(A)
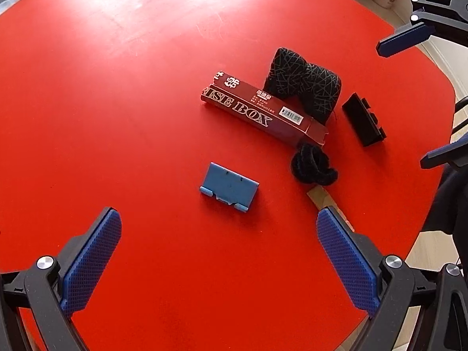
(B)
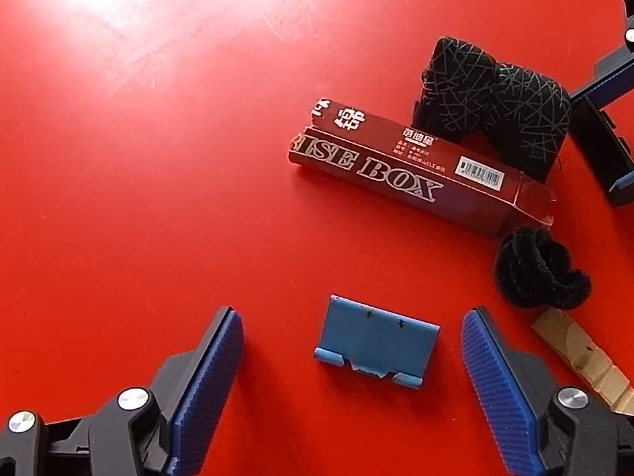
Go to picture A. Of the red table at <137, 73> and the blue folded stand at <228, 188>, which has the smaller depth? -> the blue folded stand
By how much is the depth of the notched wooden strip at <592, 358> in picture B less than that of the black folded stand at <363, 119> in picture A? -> 0.053 meters
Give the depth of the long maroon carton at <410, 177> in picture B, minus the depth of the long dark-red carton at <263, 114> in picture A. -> -0.027 meters
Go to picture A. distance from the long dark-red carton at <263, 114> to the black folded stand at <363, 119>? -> 0.082 meters
